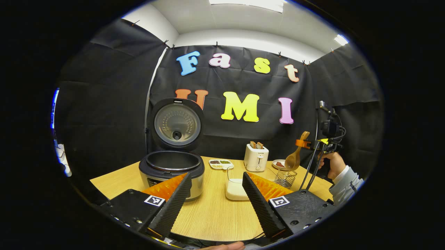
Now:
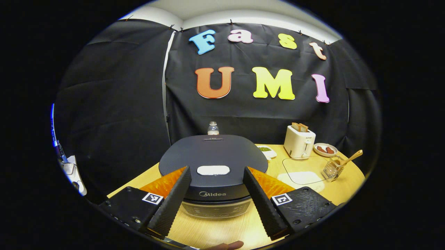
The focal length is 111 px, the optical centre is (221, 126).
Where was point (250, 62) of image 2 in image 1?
[223, 87]
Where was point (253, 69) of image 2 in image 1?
[224, 94]
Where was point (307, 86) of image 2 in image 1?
[272, 109]
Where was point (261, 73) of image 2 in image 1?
[231, 98]
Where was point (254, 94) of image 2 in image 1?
[222, 116]
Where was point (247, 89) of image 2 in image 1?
[216, 111]
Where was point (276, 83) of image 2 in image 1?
[243, 107]
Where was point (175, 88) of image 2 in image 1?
[156, 104]
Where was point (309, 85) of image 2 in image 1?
[274, 109]
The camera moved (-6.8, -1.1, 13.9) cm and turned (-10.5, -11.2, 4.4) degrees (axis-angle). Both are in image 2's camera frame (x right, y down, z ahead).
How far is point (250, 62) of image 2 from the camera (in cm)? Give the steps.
In image 1: (223, 87)
Lens distortion: too large to triangulate
Depth ≈ 69.3 cm
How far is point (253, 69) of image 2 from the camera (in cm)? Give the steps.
In image 1: (224, 94)
Lens distortion: too large to triangulate
Depth ≈ 70.2 cm
